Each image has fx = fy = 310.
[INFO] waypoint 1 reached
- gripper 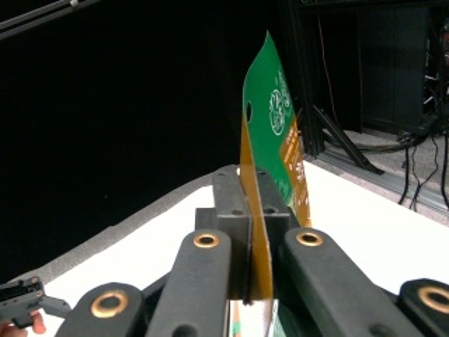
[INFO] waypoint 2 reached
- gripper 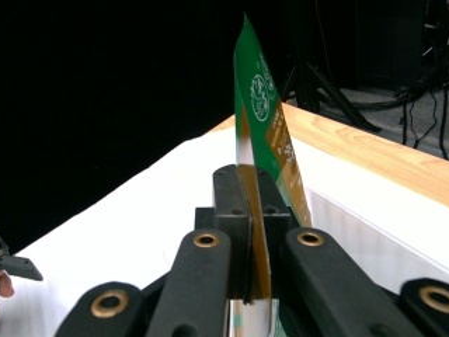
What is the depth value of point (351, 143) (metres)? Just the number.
0.42
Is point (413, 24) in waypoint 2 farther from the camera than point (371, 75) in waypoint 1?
Nope.
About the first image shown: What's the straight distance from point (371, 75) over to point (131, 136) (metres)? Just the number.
1.19
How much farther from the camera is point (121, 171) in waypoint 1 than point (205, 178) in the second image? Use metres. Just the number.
0.81
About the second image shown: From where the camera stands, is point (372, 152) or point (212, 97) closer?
point (372, 152)
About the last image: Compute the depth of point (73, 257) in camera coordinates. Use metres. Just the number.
0.40
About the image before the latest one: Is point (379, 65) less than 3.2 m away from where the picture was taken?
Yep.
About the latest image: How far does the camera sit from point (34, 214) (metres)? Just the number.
1.17
